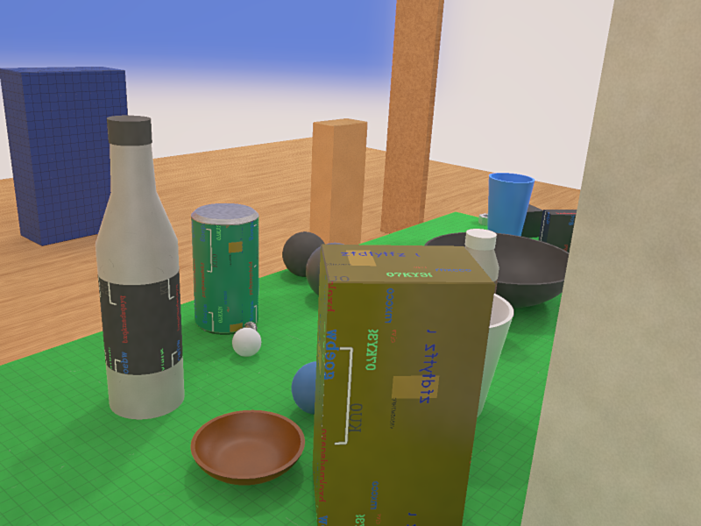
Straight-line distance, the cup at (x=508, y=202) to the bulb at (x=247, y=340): 490 millimetres.
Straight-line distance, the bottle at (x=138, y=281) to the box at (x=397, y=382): 214 millimetres.
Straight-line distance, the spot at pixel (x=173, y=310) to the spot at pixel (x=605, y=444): 362 millimetres.
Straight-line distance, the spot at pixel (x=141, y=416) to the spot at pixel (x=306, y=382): 133 millimetres.
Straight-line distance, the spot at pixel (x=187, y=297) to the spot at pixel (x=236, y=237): 2328 millimetres.
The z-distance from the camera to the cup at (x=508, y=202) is 938 millimetres.
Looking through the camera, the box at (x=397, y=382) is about 379 millimetres away.
